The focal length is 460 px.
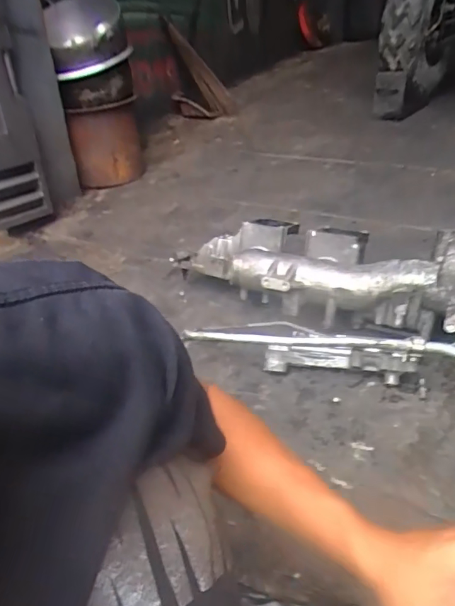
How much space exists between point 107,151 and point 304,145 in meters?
0.793

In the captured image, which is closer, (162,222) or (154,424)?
(154,424)

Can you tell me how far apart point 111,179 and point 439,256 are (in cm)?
127.5

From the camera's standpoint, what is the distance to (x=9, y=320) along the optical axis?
0.195 metres

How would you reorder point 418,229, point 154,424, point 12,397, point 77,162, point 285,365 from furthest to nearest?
1. point 77,162
2. point 418,229
3. point 285,365
4. point 154,424
5. point 12,397

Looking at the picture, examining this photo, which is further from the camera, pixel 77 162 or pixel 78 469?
pixel 77 162

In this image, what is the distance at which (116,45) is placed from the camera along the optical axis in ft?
4.895

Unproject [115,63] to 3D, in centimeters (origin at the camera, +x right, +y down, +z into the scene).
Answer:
(-37.6, -79.8, 160.3)

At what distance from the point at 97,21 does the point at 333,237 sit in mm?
1115

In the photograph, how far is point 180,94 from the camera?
2.344 metres

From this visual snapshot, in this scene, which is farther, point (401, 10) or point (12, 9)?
point (401, 10)

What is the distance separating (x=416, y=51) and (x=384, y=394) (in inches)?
65.45

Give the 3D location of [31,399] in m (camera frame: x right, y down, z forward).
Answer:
(-0.083, 0.041, 0.191)

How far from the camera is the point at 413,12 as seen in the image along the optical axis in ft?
5.985

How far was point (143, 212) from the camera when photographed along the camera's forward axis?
5.272 feet

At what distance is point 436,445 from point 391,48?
1.740m

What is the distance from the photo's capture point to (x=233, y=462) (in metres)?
0.376

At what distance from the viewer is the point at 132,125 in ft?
5.868

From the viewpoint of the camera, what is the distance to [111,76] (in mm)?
1649

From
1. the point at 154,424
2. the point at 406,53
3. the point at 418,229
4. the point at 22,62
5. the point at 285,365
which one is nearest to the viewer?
the point at 154,424

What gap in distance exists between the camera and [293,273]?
0.908 meters

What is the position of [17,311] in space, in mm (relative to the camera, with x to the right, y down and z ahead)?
(-91, 4, 200)

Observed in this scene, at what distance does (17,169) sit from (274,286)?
3.190 feet
